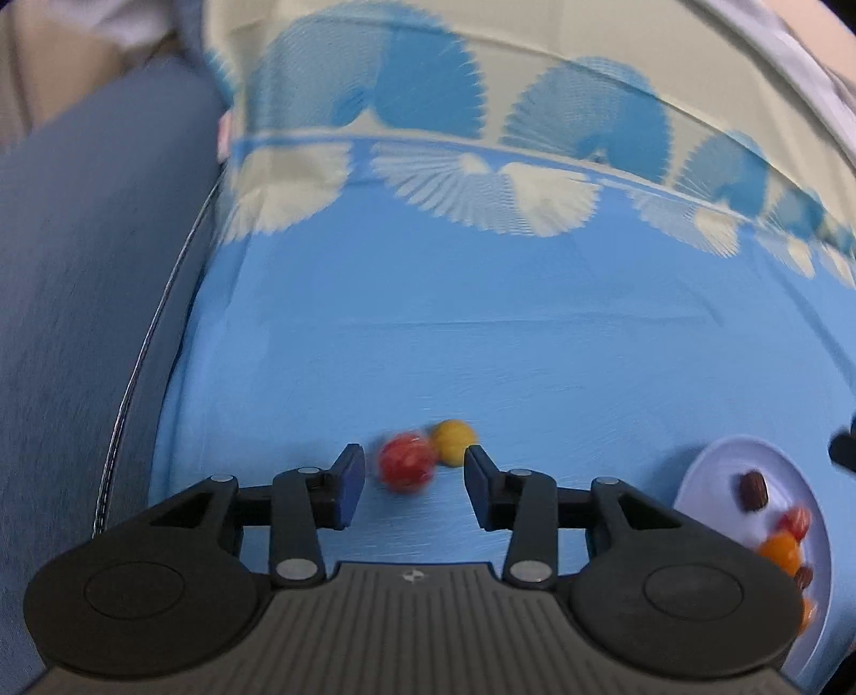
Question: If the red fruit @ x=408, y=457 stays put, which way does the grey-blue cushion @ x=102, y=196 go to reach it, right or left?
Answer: right

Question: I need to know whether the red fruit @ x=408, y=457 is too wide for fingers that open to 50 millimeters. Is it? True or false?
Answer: false

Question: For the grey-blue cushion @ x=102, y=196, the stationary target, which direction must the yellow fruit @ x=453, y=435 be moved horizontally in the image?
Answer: left

